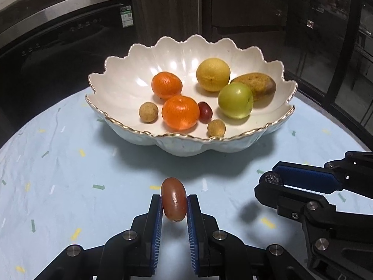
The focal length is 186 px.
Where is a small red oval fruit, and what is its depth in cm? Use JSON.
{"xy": [174, 203], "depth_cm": 11.6}
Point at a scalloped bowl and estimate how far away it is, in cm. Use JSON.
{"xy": [122, 69], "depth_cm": 28.3}
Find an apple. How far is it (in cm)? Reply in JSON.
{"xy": [235, 100], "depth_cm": 21.3}
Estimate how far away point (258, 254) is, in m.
0.068
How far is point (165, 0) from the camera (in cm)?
56.2
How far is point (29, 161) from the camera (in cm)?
22.4
